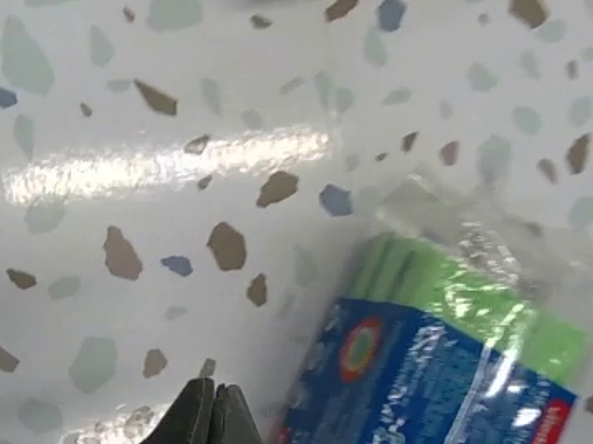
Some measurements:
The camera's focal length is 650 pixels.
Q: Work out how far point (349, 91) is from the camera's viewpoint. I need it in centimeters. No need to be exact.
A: 27
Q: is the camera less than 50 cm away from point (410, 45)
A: yes
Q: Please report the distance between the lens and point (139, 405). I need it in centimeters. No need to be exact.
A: 23
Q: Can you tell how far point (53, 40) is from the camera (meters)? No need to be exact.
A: 0.22
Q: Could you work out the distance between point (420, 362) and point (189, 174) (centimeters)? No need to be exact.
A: 11
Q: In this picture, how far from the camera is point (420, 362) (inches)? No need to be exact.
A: 8
